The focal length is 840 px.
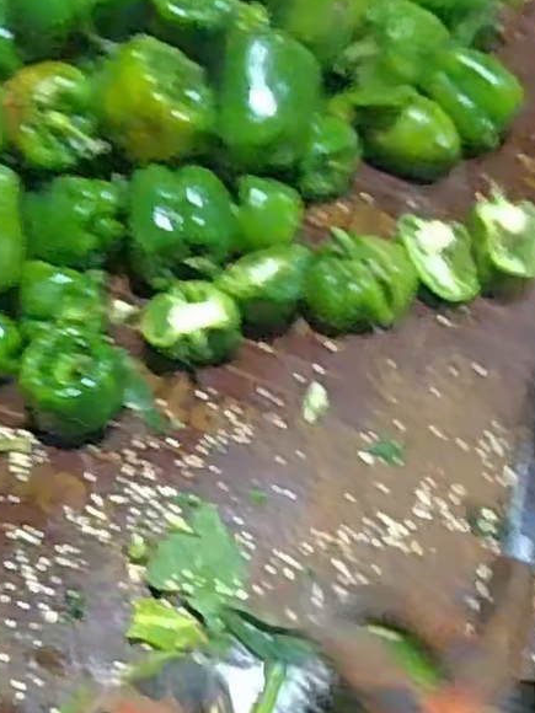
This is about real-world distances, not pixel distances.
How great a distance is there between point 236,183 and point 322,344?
0.409ft

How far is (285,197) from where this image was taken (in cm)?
60.9

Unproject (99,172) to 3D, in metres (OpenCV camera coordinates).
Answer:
(-0.114, -0.122, 0.568)

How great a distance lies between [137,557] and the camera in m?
0.49

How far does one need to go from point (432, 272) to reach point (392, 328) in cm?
4.9

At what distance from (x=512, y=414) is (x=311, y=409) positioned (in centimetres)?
12.8

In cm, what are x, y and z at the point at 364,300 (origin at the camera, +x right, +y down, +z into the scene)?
(6.2, -3.5, 57.9)

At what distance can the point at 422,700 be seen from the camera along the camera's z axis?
31.7 centimetres

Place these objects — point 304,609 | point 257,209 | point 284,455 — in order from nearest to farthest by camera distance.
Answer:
point 304,609 < point 284,455 < point 257,209

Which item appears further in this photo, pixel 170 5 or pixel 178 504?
pixel 170 5

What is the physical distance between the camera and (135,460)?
53.1 cm

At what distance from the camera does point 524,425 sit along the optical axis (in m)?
0.57

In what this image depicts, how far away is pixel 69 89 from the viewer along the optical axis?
0.54 m

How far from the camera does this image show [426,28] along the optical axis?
0.67 m

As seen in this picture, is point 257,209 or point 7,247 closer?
point 7,247

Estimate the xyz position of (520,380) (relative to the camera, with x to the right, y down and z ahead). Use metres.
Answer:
(0.165, 0.019, 0.586)

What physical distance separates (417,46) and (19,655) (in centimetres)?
51.5

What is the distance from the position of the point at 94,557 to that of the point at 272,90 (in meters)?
0.33

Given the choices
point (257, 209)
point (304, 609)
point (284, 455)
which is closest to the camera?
point (304, 609)

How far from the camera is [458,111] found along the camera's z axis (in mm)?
663

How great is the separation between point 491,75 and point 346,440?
29.5cm

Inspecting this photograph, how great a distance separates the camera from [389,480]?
53.9 centimetres
